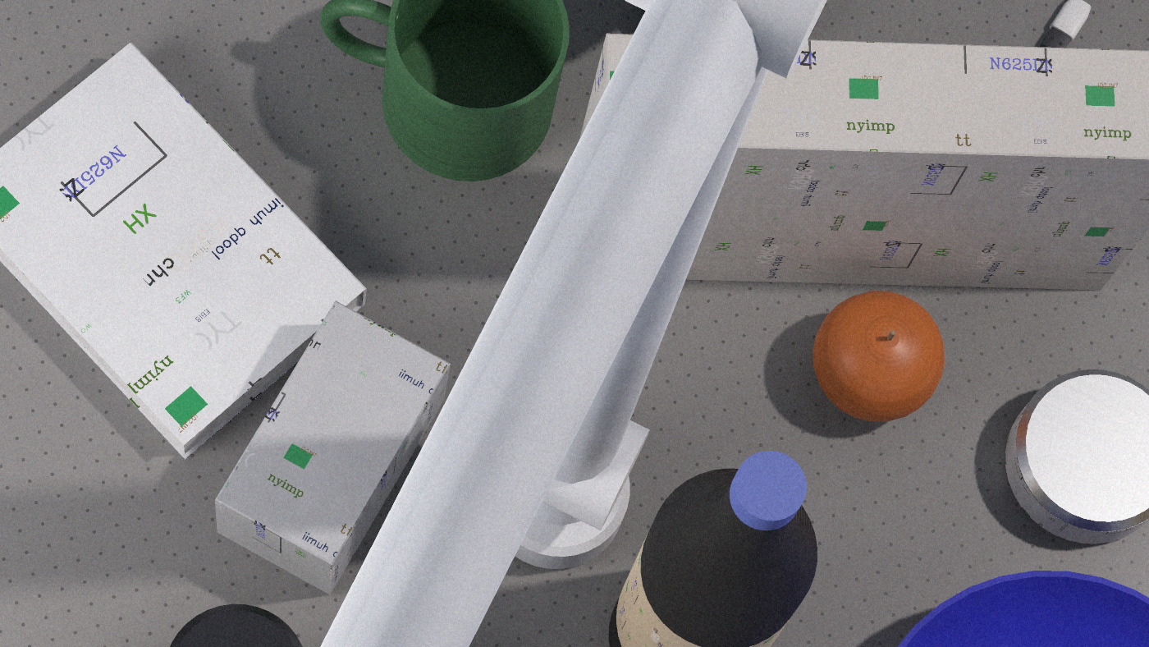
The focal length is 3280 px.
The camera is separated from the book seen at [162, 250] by 5.4 feet.
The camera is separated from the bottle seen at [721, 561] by 4.7 feet.
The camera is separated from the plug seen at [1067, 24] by 5.8 feet.
